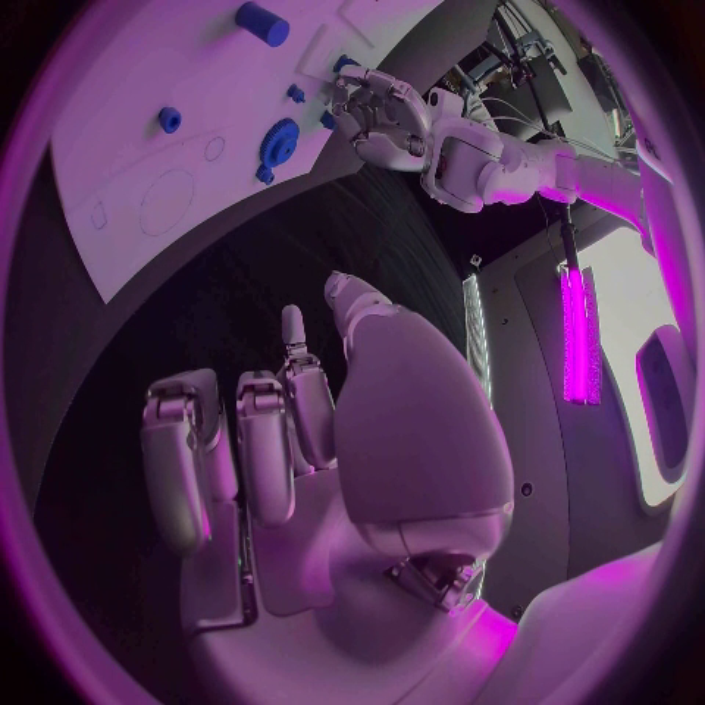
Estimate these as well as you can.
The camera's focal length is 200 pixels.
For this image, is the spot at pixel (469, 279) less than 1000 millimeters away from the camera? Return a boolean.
false
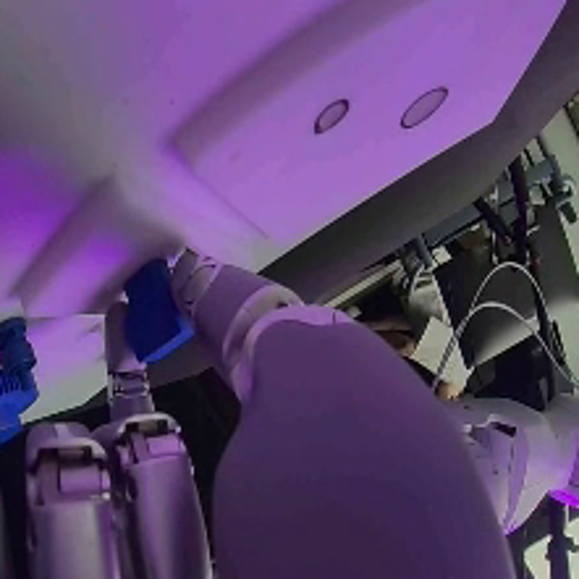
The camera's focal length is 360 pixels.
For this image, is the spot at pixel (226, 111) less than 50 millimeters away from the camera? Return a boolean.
false
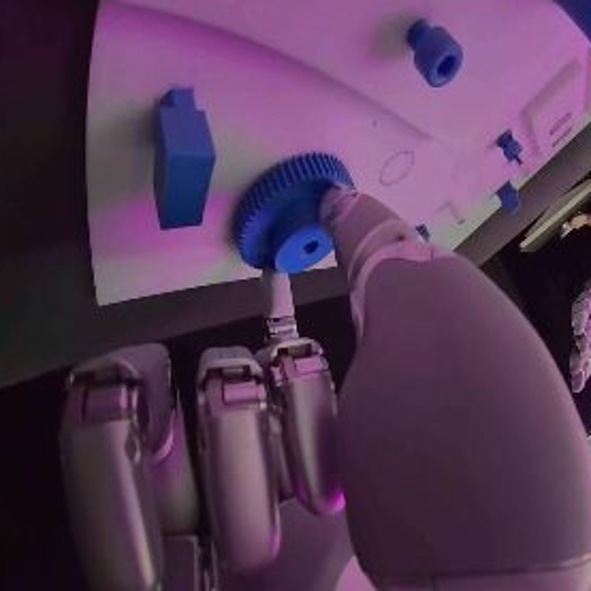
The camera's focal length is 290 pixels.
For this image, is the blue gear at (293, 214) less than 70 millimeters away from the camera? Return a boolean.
false
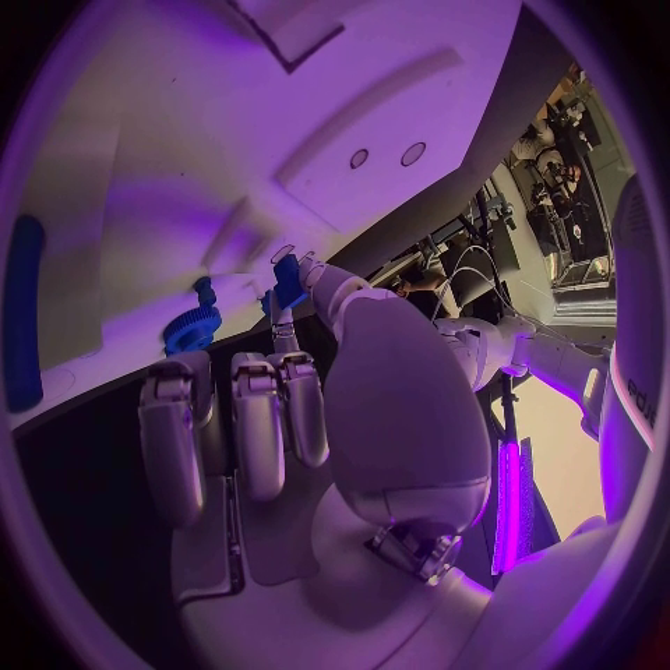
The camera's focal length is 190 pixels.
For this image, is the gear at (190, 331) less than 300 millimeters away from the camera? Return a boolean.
true
